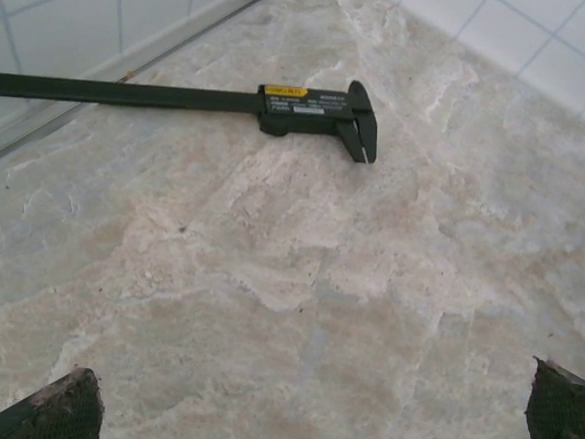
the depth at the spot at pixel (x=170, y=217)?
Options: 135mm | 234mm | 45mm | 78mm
234mm
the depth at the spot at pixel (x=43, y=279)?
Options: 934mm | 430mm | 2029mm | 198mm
198mm
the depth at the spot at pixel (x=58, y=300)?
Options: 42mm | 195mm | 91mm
195mm
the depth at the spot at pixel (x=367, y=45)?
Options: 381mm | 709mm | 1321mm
381mm
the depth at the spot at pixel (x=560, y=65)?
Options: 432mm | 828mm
432mm
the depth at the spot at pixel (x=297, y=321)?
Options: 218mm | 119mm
218mm
